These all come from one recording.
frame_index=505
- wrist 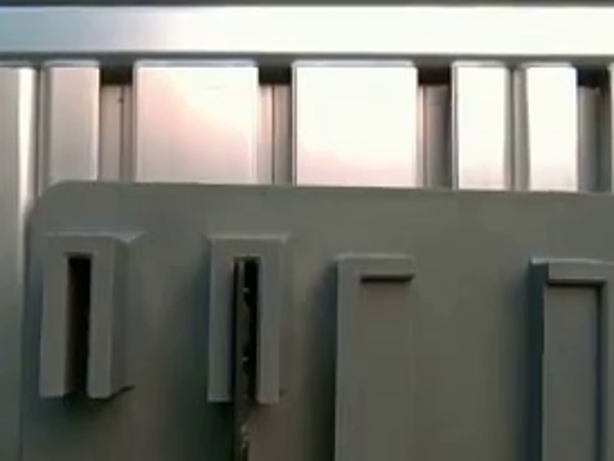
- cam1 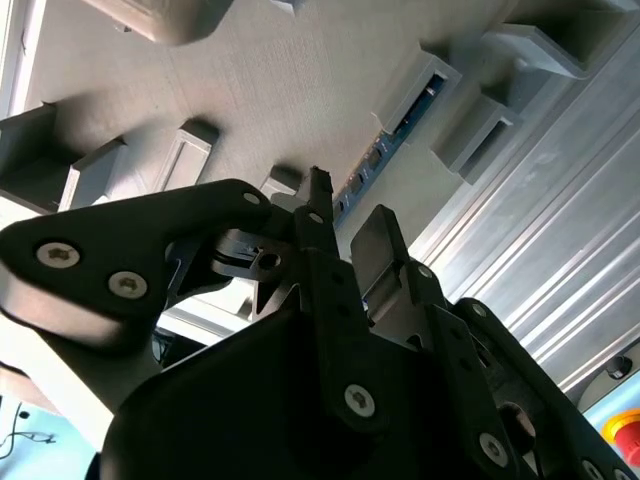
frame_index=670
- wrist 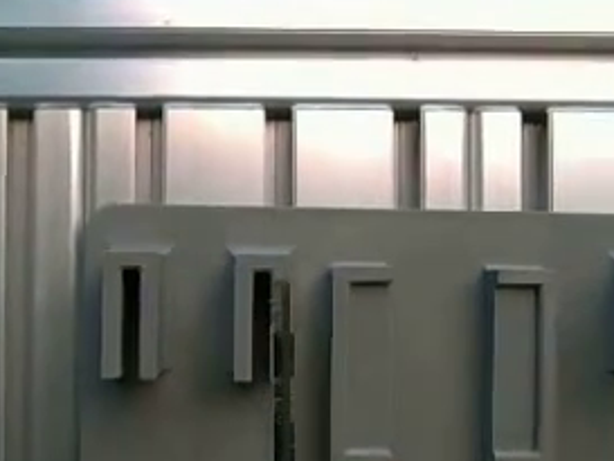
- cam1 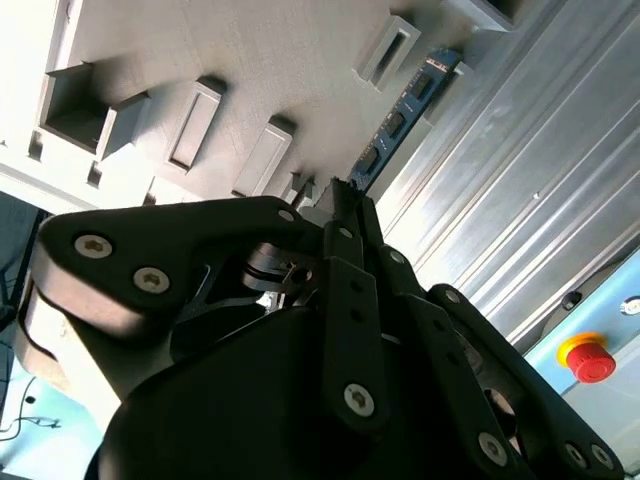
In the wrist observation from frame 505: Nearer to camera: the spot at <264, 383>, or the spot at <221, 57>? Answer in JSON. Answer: {"estimate": "spot at <264, 383>"}
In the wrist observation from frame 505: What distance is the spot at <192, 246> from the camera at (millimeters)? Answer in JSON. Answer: {"estimate_mm": 211}
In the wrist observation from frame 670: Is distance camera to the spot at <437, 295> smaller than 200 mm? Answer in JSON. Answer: {"estimate": false}
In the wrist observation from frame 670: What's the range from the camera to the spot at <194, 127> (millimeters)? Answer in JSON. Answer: {"estimate_mm": 269}
